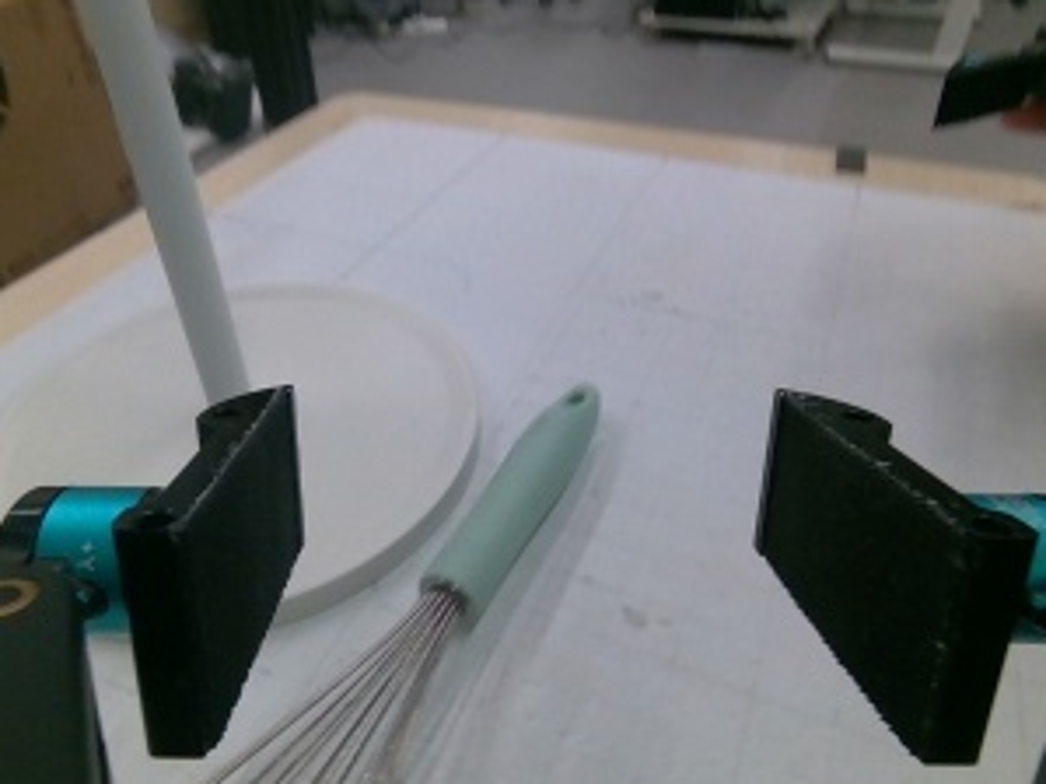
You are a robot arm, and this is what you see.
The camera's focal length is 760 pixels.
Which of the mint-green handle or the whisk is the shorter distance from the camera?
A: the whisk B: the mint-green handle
A
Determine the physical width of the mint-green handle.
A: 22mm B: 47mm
A
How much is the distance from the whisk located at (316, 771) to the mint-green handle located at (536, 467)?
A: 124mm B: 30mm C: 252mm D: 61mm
A
